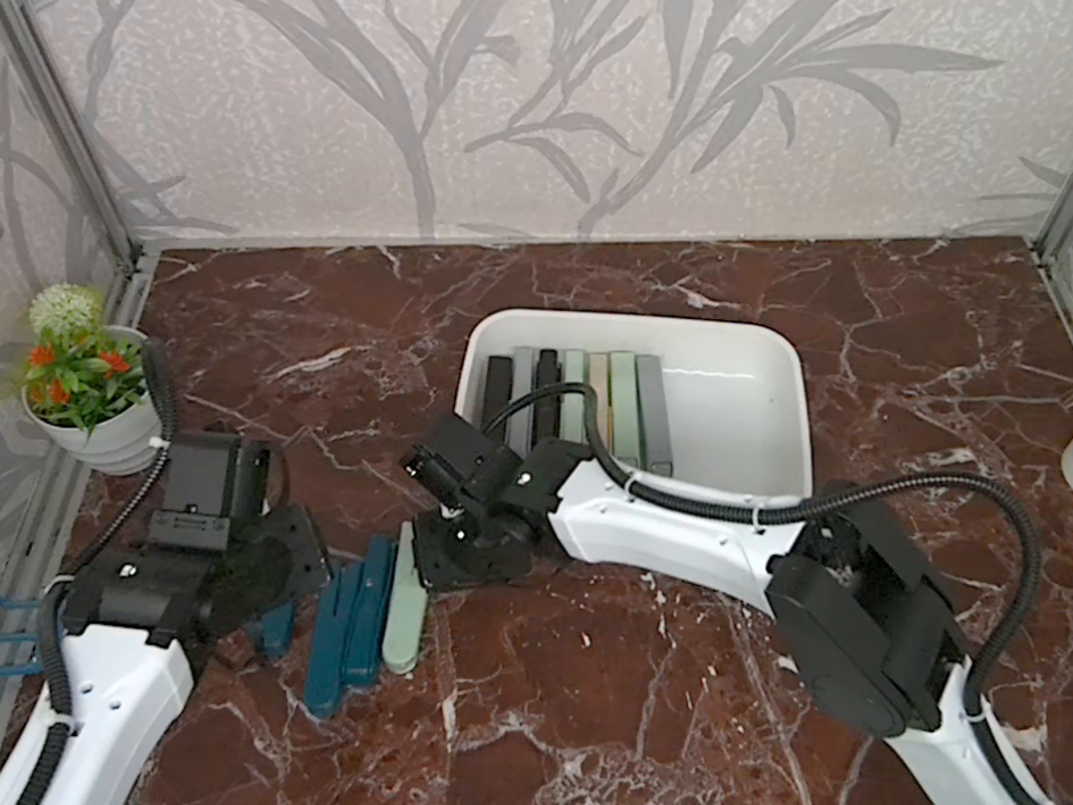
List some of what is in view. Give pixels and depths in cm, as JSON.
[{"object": "dark teal folded pliers", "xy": [344, 600], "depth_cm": 91.2}]
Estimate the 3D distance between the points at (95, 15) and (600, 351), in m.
0.640
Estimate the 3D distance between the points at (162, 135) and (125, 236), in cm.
17.3
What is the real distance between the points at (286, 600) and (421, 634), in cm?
21.3
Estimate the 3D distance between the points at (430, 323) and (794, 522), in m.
0.657
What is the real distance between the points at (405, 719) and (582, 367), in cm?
40.3
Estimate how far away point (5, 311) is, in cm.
101.9
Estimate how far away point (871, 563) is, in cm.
60.1
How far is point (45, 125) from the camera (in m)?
1.079
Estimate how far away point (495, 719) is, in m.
0.864
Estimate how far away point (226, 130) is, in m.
1.139
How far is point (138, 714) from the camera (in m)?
0.501
